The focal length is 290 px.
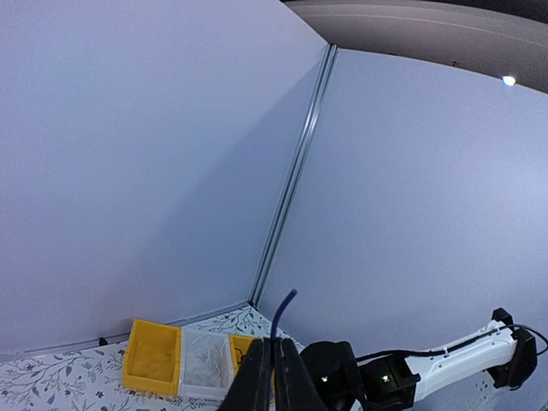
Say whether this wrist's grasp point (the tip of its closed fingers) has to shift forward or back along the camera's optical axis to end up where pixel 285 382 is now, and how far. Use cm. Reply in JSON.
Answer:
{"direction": "back", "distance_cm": 2.7}

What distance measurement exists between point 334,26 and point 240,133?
2.856 m

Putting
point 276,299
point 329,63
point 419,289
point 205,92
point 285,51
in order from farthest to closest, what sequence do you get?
point 276,299
point 329,63
point 285,51
point 419,289
point 205,92

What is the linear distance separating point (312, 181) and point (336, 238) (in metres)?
0.195

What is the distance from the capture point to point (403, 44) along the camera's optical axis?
2635mm

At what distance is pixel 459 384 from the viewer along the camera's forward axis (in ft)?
1.913

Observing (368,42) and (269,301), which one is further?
(368,42)

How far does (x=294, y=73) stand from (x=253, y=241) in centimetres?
53.7

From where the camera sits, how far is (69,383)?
1.429 feet

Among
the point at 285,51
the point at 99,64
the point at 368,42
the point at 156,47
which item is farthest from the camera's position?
the point at 368,42

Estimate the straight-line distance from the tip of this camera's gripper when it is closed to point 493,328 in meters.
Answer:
0.434

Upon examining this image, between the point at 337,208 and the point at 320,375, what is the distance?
61.5 cm

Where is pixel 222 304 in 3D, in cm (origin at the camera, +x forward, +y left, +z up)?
(93.6, 16.6, -34.7)

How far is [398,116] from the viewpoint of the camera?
0.748 m

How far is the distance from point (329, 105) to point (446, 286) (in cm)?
64.2

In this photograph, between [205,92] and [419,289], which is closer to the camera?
[205,92]

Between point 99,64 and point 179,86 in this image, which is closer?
point 99,64

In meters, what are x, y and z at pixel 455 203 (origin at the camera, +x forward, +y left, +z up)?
(0.645, -0.471, -0.005)

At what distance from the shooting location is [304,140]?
3.039 ft

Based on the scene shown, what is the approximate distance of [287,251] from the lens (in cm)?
97.6

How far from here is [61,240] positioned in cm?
48.0

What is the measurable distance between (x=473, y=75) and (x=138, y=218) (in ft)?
3.011

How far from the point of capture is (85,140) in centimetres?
46.0

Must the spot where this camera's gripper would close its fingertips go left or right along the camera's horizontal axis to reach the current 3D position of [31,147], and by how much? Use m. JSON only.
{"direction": "left", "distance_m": 0.420}

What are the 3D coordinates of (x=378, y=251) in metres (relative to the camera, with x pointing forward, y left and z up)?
(0.776, -0.300, -0.140)

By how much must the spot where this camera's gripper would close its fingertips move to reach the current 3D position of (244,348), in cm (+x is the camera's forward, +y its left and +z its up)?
(60.9, 7.1, -33.5)

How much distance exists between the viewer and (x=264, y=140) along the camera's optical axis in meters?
0.812
